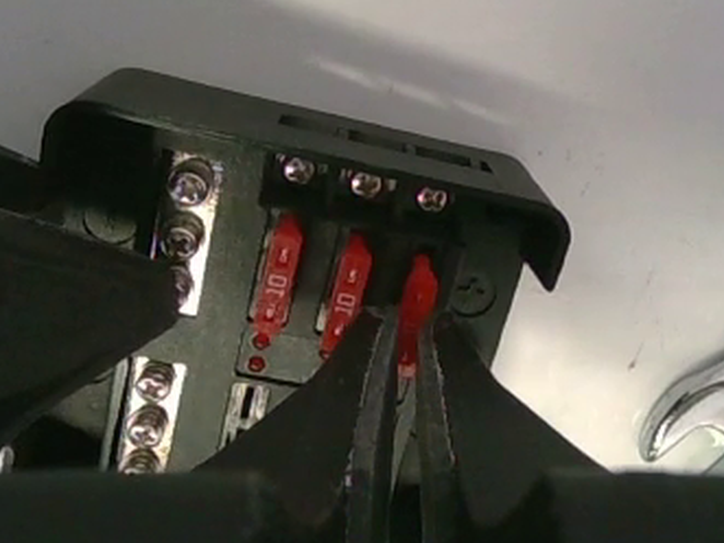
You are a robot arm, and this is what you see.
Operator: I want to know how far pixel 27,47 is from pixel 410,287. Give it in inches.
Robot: They're about 3.3 in apart.
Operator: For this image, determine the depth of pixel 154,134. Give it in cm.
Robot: About 14.3 cm.
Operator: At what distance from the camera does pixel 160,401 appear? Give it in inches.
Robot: Its depth is about 6.4 in.
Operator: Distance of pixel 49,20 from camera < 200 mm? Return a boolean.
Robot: true
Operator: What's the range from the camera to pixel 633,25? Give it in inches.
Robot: It's 6.4 in away.
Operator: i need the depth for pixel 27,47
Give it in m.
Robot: The depth is 0.162 m.
